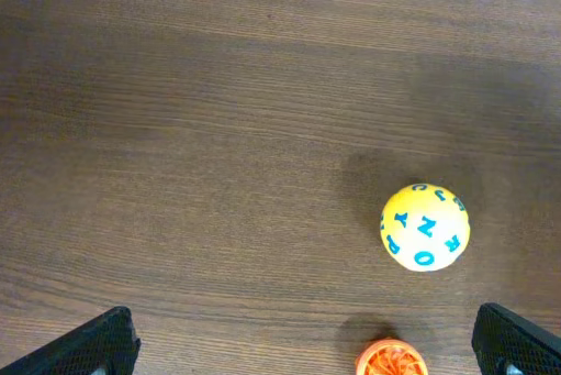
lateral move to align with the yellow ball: Right by 8.0 centimeters.
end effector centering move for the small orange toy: Right by 6.1 centimeters, down by 15.2 centimeters.
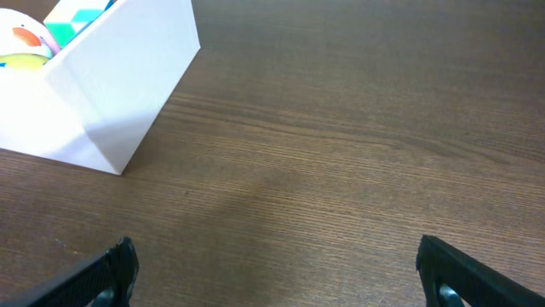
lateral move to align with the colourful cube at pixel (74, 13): Left by 19.7 centimeters.
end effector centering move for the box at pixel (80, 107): Left by 12.0 centimeters, up by 2.5 centimeters.
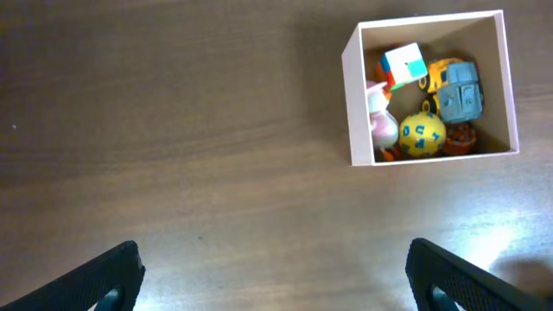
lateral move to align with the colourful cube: Right by 18.0 centimeters.
